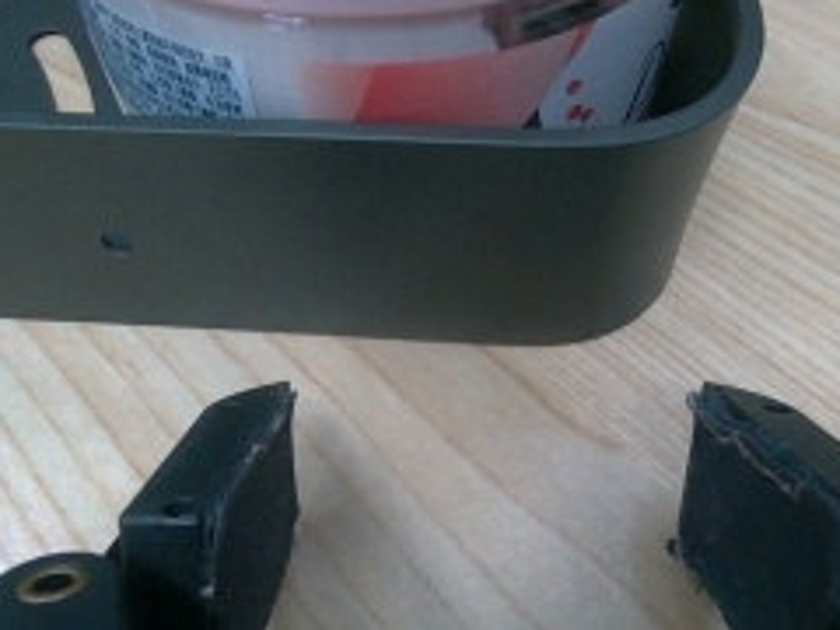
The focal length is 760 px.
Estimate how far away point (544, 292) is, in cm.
11.2
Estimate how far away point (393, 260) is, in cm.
10.8
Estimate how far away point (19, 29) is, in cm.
16.6
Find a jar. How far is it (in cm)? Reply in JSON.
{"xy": [460, 57], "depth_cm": 8.7}
